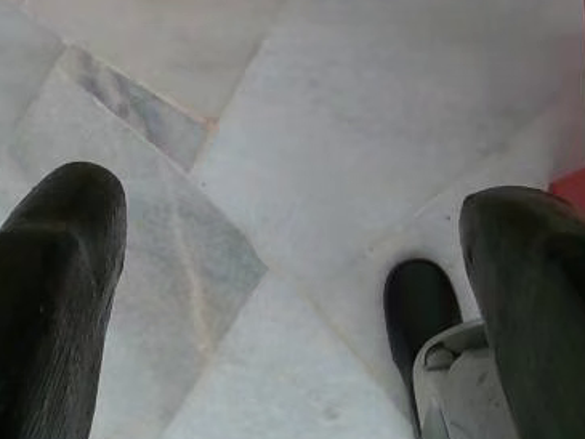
Operator: The spot at <66, 245> vs the spot at <146, 103>: is the first one nearer the camera? Return a boolean.
Robot: true
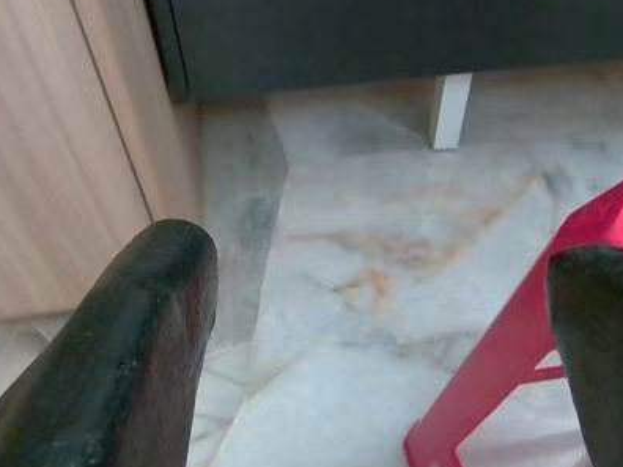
Operator: The spot at <74, 334> vs the spot at <387, 266>: is the first one nearer the camera? Return a boolean.
Robot: true
